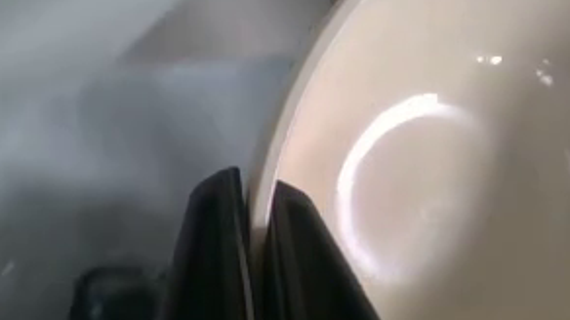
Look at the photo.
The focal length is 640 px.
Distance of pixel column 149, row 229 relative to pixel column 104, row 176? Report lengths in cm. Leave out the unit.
8.1
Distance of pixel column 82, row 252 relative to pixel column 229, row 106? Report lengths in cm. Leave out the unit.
25.3
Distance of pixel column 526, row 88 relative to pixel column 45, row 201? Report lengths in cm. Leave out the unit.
59.4
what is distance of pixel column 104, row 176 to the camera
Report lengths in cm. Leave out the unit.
70.7
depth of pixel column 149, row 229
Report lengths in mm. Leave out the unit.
732
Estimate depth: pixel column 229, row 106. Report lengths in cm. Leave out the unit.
79.6
